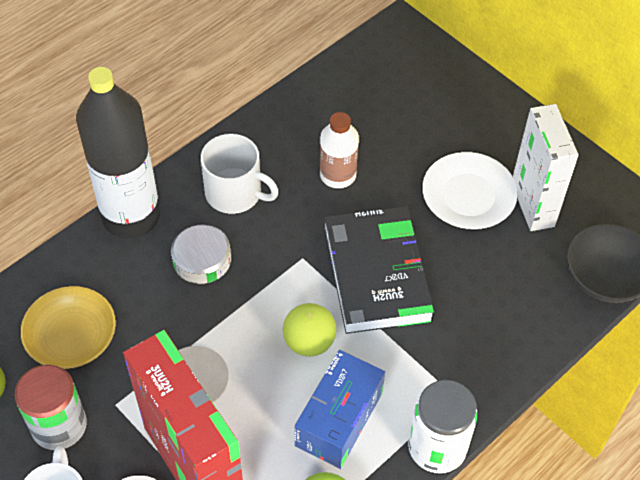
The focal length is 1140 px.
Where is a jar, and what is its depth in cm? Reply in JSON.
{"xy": [442, 426], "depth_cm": 139.6}
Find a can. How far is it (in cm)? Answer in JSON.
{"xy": [51, 406], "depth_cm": 142.6}
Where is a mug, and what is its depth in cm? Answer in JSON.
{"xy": [230, 164], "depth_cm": 175.7}
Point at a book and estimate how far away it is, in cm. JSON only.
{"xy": [378, 270], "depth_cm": 163.8}
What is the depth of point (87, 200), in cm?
279.0
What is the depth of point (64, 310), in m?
1.621
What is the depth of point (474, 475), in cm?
241.2
